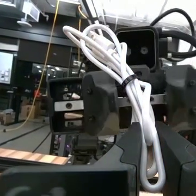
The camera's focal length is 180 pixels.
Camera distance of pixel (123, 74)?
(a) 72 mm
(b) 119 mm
b

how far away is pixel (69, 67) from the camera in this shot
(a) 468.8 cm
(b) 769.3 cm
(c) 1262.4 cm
a

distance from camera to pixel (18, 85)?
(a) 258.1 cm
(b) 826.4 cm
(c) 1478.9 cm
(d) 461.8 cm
d

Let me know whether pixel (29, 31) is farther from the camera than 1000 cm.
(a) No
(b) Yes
a

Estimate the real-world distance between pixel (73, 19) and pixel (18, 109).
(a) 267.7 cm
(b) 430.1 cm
a

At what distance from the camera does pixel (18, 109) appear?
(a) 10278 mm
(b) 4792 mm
b

